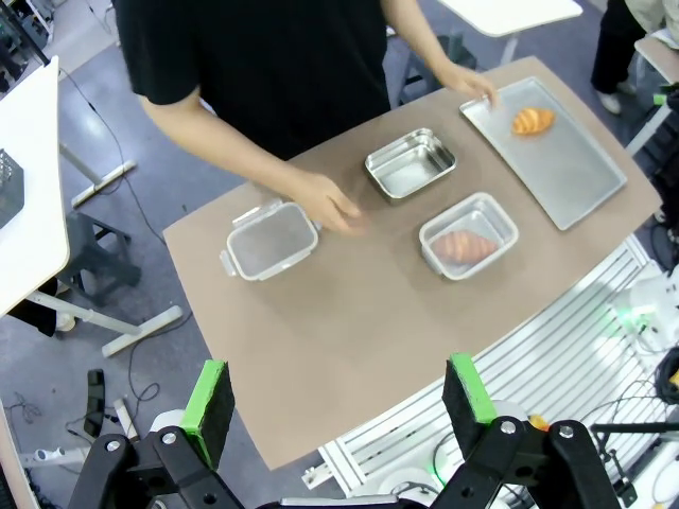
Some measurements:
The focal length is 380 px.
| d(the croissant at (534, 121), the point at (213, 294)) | 87.5 centimetres |
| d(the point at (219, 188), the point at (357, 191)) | 130.0 centimetres |
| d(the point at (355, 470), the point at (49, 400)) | 190.5 centimetres |
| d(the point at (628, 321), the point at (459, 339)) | 54.5 centimetres |
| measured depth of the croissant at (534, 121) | 84.5 centimetres |
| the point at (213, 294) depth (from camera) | 80.1 centimetres |
